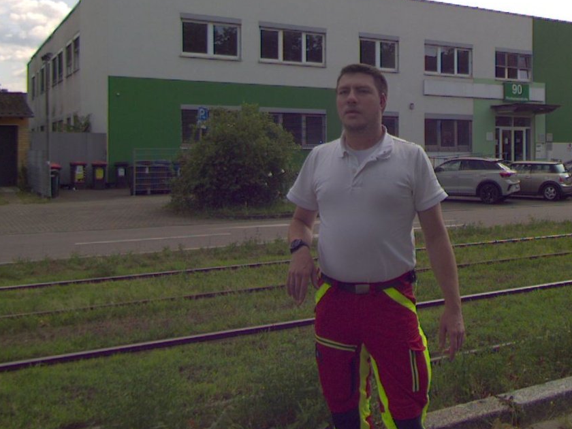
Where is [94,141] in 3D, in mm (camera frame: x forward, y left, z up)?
(28131, 7700, 2875)

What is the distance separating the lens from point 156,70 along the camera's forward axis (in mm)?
28642

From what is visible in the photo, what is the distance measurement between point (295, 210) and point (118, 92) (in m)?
26.8

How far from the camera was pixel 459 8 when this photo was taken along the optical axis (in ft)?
116

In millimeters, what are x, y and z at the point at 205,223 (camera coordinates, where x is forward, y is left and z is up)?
(15101, 1735, -160)

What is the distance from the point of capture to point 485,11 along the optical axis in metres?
36.2

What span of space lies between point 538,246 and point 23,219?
39.4 feet

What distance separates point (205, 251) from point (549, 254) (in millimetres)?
4785

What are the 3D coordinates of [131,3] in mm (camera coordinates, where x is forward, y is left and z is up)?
(27907, 6364, 8412)

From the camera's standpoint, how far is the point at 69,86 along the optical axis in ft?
117

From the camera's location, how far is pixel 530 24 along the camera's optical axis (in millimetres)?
37867

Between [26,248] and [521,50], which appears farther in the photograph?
[521,50]

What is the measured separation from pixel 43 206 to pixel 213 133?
16.9 ft

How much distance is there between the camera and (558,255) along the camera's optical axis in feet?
29.2

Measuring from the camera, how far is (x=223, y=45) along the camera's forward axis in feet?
110

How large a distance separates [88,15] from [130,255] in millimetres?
23966

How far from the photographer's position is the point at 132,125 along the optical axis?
93.3 feet

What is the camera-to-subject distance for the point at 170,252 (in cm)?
959

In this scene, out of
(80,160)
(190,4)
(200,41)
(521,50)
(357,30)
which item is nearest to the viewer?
(80,160)

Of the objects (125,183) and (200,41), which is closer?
(125,183)

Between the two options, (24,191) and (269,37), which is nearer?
(24,191)

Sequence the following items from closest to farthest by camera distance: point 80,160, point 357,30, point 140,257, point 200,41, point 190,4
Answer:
point 140,257 < point 80,160 < point 190,4 < point 357,30 < point 200,41

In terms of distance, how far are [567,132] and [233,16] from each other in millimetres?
22544
